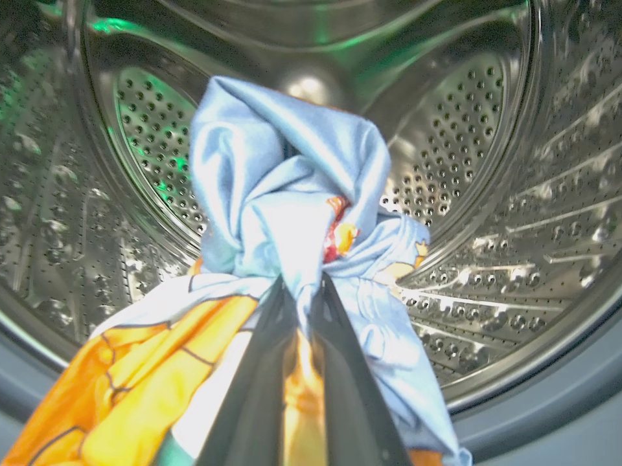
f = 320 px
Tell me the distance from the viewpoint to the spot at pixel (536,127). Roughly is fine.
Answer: 14 in
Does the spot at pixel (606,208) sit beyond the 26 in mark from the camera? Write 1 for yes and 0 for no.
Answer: 0
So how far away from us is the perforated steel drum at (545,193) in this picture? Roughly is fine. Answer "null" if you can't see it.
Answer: 13 in
